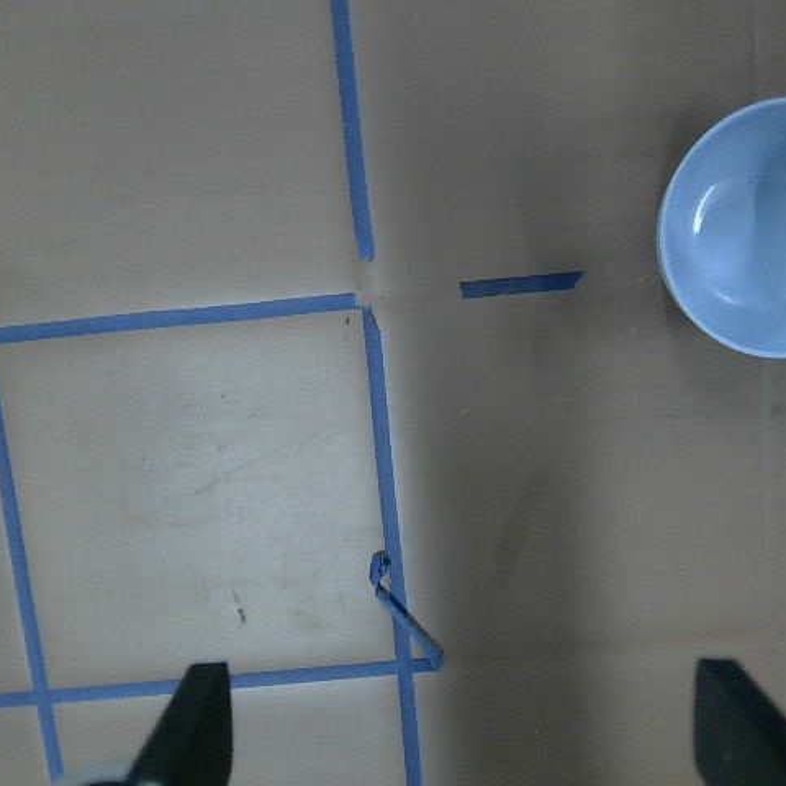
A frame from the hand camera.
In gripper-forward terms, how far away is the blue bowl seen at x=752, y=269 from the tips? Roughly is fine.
Approx. 0.30 m.
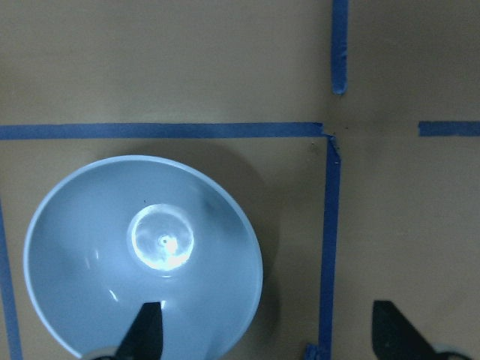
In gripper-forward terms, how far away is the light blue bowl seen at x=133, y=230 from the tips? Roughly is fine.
Approx. 0.08 m.
